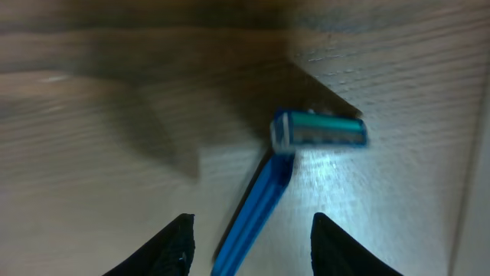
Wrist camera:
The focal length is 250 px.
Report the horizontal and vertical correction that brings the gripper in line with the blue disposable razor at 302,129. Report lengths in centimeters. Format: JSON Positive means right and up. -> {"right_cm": 1.9, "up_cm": 3.9}
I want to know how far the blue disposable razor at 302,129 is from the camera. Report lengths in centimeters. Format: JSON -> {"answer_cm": 8.1}
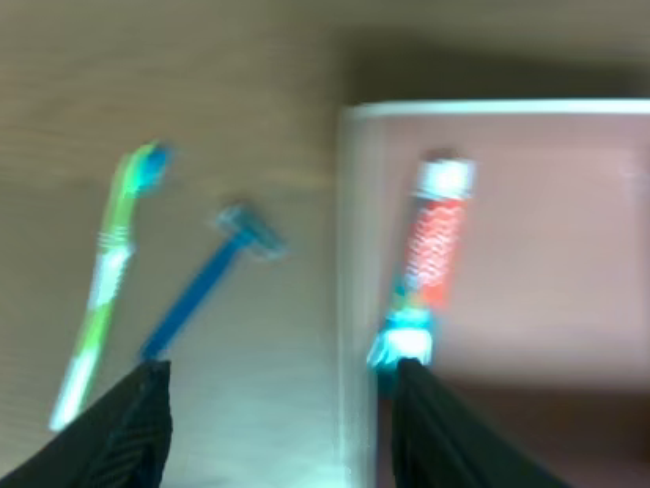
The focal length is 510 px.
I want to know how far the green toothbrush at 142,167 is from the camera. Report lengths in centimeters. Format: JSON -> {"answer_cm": 34.3}
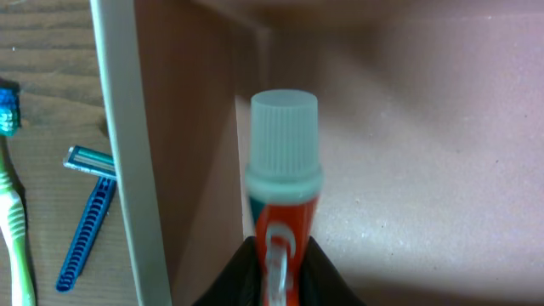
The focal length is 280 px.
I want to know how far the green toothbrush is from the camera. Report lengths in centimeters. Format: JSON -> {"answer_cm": 17.8}
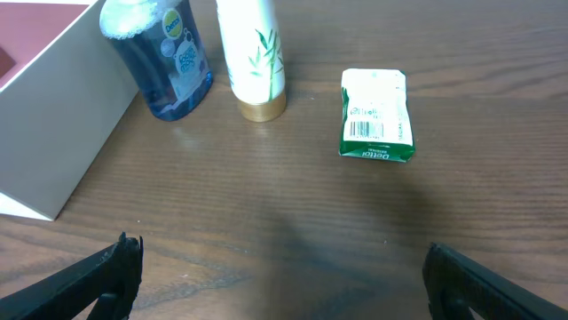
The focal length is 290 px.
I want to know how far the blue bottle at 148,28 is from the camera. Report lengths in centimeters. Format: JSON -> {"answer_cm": 21.5}
